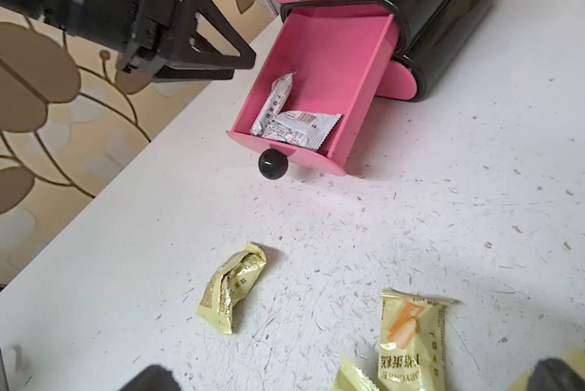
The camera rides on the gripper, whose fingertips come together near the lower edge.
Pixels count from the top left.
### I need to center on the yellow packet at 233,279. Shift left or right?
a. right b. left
b

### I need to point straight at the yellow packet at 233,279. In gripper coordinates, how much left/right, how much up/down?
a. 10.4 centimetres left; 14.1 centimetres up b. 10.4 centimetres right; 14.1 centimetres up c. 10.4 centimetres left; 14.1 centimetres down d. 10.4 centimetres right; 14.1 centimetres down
c

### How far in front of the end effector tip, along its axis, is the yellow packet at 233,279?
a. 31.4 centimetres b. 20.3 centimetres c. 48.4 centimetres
b

